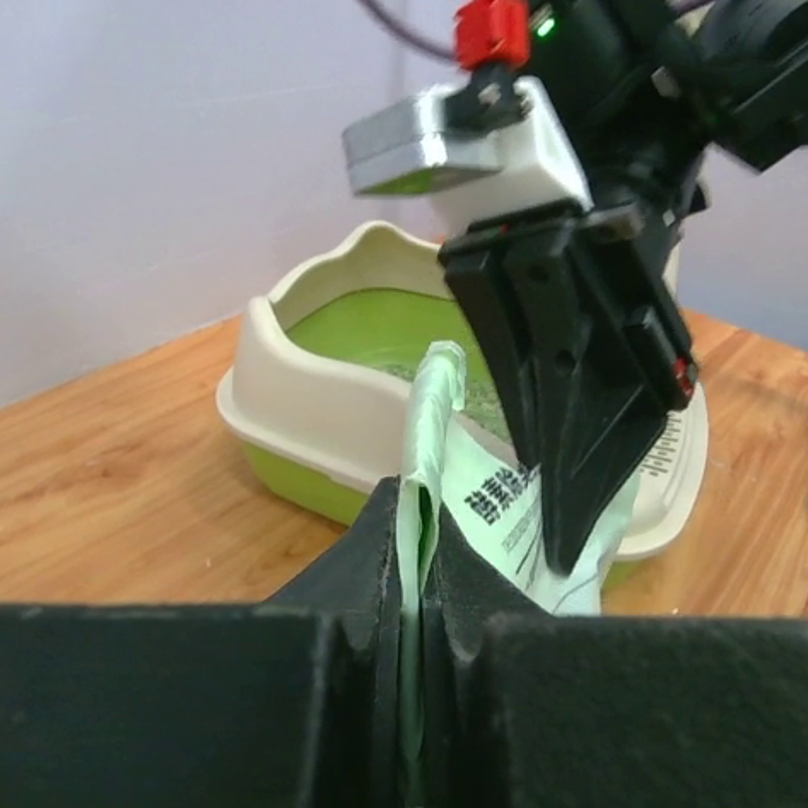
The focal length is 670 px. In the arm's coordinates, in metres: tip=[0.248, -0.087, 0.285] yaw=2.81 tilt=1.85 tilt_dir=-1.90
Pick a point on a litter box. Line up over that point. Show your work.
Litter box: at (311, 397)
Where the gripper would land: (412, 499)
Offset right in the picture ≈ -0.071 m
Offset up in the picture ≈ 0.261 m
Picture right, in the arm's axes = (cos(yaw), sin(yaw)) = (cos(2.81), sin(2.81)) = (-0.946, 0.326)
Picture up, in the arm's axes = (-sin(yaw), cos(yaw)) = (-0.326, -0.946)
Move = offset right · picture right + offset up · picture up = -0.071 · (-0.946, 0.326) + 0.261 · (-0.326, -0.946) = (-0.018, -0.270) m
Goal = tip + move = (0.248, -0.087) + (-0.018, -0.270) = (0.230, -0.357) m
Distance to move = √((-0.018)² + (-0.270)²) = 0.271 m
Lined up to begin with (within 0.02 m)? 0.271 ≥ 0.02, so no
